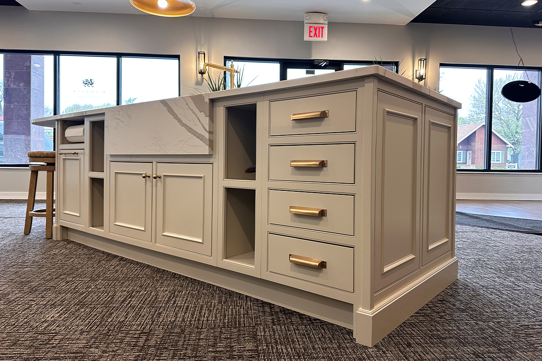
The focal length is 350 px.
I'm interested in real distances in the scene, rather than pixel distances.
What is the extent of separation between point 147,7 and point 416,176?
263 centimetres

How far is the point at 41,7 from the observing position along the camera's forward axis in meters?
5.23

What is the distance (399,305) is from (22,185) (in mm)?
6038

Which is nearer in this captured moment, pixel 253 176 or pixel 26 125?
pixel 253 176

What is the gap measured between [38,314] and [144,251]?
711 mm

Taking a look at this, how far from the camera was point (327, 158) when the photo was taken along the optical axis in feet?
3.94

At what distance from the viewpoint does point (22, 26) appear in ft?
17.5

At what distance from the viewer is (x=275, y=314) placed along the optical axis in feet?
4.34

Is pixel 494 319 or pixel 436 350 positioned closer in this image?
pixel 436 350

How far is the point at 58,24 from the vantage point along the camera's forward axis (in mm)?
5367

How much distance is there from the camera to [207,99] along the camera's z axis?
1.56m

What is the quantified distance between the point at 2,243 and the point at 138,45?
13.0 ft

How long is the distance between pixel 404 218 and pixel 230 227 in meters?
0.73

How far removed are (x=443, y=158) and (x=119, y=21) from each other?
17.8 ft

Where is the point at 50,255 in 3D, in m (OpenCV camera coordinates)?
(-1.33, 0.45, 2.13)

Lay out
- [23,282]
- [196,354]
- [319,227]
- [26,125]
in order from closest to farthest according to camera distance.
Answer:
[196,354] < [319,227] < [23,282] < [26,125]

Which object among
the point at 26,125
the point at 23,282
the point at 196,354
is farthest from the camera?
the point at 26,125

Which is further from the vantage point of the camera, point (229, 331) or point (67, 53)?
point (67, 53)

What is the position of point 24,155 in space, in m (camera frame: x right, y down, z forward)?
(-3.83, -0.39, 5.50)

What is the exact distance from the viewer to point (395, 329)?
3.97 ft

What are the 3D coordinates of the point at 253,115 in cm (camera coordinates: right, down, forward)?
(-8, -32, 172)

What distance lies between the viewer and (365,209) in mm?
1108

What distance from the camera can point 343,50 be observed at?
5668 mm
